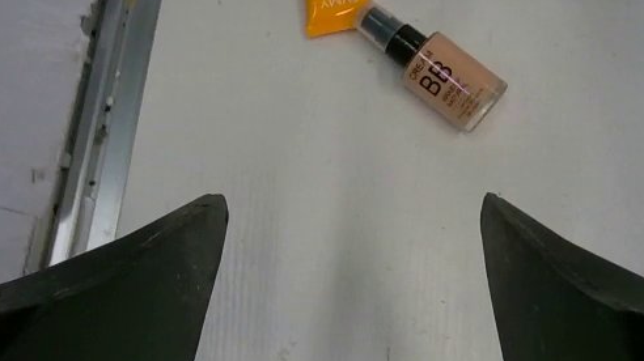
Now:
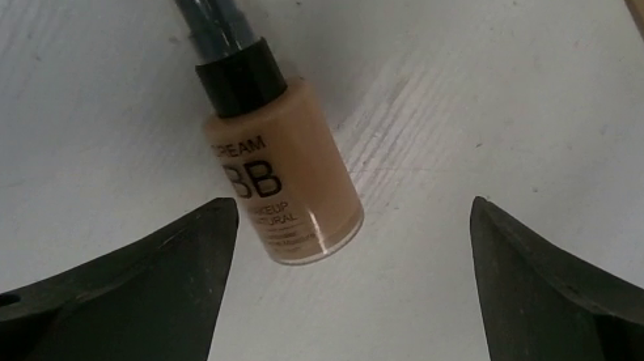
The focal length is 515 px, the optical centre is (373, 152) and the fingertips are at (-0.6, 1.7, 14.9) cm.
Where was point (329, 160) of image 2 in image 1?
[465, 57]
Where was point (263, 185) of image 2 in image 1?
[432, 88]
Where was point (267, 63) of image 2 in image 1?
[414, 31]
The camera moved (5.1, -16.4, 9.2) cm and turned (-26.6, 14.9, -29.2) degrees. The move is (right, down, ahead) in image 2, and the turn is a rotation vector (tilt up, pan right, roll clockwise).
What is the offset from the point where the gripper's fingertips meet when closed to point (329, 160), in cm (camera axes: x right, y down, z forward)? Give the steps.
Same point in image 1: (465, 57)
Lens distortion: small
Corrected for the turn = (465, 57) rotated by (26.6, -14.9, 29.2) degrees = (447, -181)
Disparity in y = -181 − 160 = -341 px
Pixels from centre = -181 − 152 = -333 px
Depth = (focal length × move down − pixels from centre × move ahead) / disparity = (515 × (-16.4) − (-333) × 9.2) / (-341) = (-8446 − (-3063.6)) / (-341) = -5382.4 / (-341) = 15.8 cm
Right of the camera = (x − centre x) × depth / focal length = (329 − 373) × 15.8 / 515 = -1.3 cm
Down from the camera = (y − centre y) × depth / focal length = (160 − 152) × 15.8 / 515 = 0.2 cm
From the fingertips = (right, down, depth) − fingertips = (-1.3, 0.2, 15.8) − (-0.6, 1.7, 14.9) = (-0.7, -1.5, 0.9) cm
Between the fingers? no
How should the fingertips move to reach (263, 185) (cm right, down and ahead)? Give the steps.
Same point in image 1: (432, 88)
Lens distortion: small
Corrected for the turn = (432, 88) rotated by (26.6, -14.9, 29.2) degrees = (395, -169)
Disparity in y = -169 − 185 = -354 px
Pixels from centre = -169 − 152 = -321 px
Depth = (focal length × move down − pixels from centre × move ahead) / disparity = (515 × (-16.4) − (-321) × 9.2) / (-354) = (-8446 − (-2953.2)) / (-354) = -5492.8 / (-354) = 15.5 cm
Right of the camera = (x − centre x) × depth / focal length = (263 − 373) × 15.5 / 515 = -3.3 cm
Down from the camera = (y − centre y) × depth / focal length = (185 − 152) × 15.5 / 515 = 1.0 cm
From the fingertips = (right, down, depth) − fingertips = (-3.3, 1.0, 15.5) − (-0.6, 1.7, 14.9) = (-2.7, -0.7, 0.6) cm
Between the fingers? maybe
